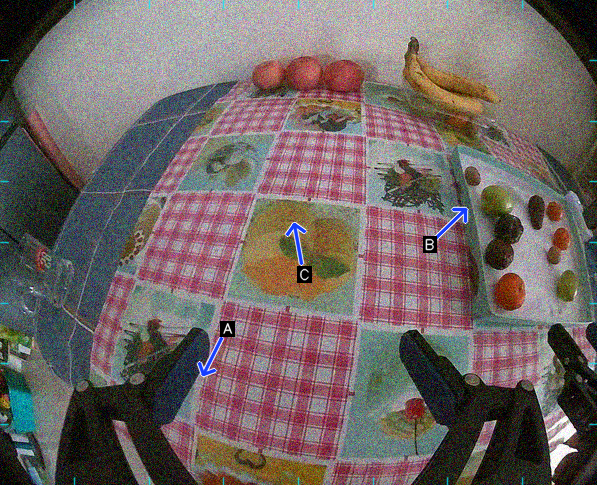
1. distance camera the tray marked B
0.209 m
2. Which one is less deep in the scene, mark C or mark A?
mark A
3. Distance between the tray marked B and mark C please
0.195 m
